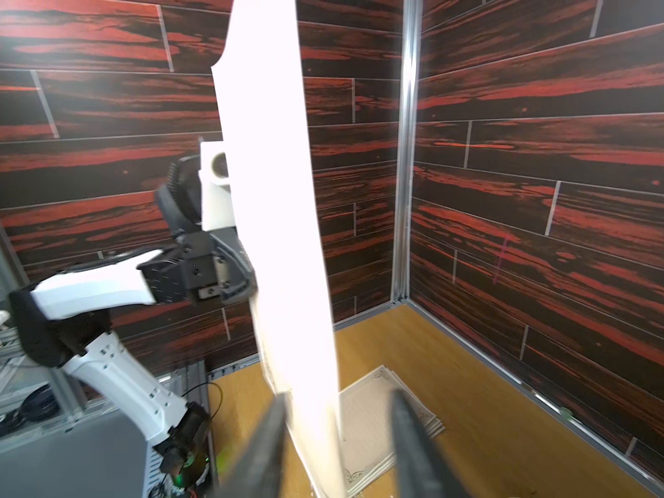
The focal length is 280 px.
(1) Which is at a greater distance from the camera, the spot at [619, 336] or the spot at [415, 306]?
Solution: The spot at [415, 306]
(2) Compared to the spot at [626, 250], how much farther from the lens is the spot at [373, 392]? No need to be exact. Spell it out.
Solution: Nine inches
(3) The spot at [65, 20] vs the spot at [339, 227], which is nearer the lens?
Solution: The spot at [65, 20]
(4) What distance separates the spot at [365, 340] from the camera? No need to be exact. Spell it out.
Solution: Thirty-five inches
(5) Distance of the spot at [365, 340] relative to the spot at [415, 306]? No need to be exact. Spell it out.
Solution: Ten inches
